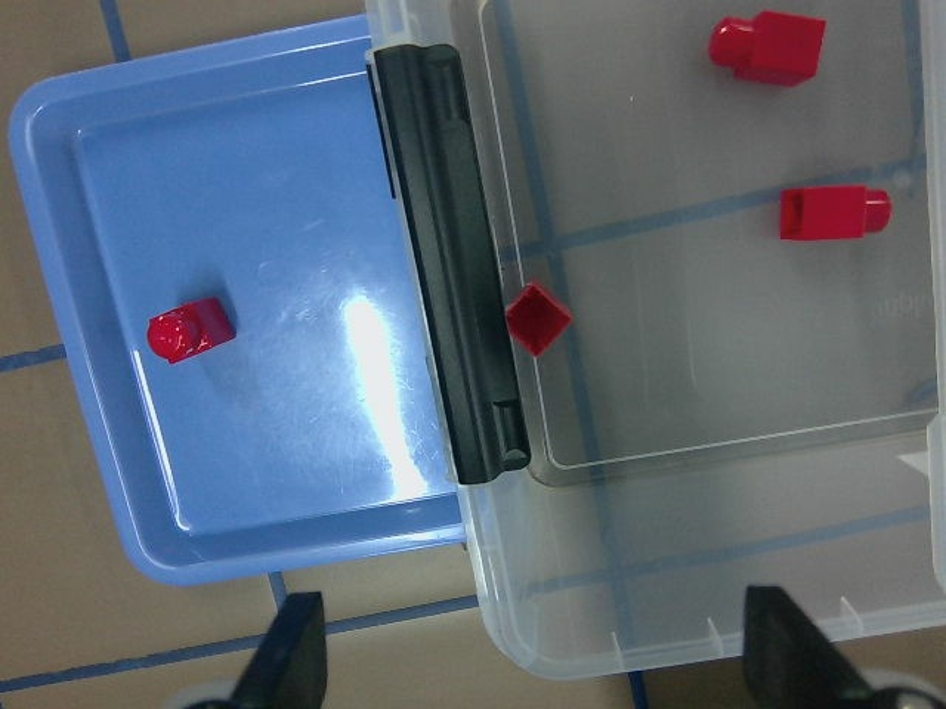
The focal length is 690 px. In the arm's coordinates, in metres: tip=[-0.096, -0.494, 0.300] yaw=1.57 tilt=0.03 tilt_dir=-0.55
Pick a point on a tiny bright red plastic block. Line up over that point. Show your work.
Tiny bright red plastic block: at (537, 316)
Where the gripper would land: (514, 450)
Offset right in the image ≈ 0.017 m
Offset up in the image ≈ 0.046 m
Image right, in the arm's axes = (cos(yaw), sin(yaw)) = (cos(1.57), sin(1.57)) = (0.001, 1.000)
Image up, in the arm's axes = (-sin(yaw), cos(yaw)) = (-1.000, 0.001)
Move = offset right · image right + offset up · image up = 0.017 · (0.001, 1.000) + 0.046 · (-1.000, 0.001) = (-0.046, 0.017) m
New position = tip + move = (-0.096, -0.494) + (-0.046, 0.017) = (-0.142, -0.477) m
Distance to move = √((-0.046)² + 0.017²) = 0.049 m
Lined up to begin with (within 0.02 m)? 0.049 ≥ 0.02, so no
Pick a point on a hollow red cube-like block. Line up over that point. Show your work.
Hollow red cube-like block: at (773, 48)
Where the gripper would land: (514, 450)
Offset right in the image ≈ 0.152 m
Offset up in the image ≈ 0.195 m
Image right, in the arm's axes = (cos(yaw), sin(yaw)) = (cos(1.57), sin(1.57)) = (0.001, 1.000)
Image up, in the arm's axes = (-sin(yaw), cos(yaw)) = (-1.000, 0.001)
Move = offset right · image right + offset up · image up = 0.152 · (0.001, 1.000) + 0.195 · (-1.000, 0.001) = (-0.195, 0.152) m
New position = tip + move = (-0.096, -0.494) + (-0.195, 0.152) = (-0.291, -0.342) m
Distance to move = √((-0.195)² + 0.152²) = 0.247 m
Lined up to begin with (within 0.02 m)? 0.247 ≥ 0.02, so no
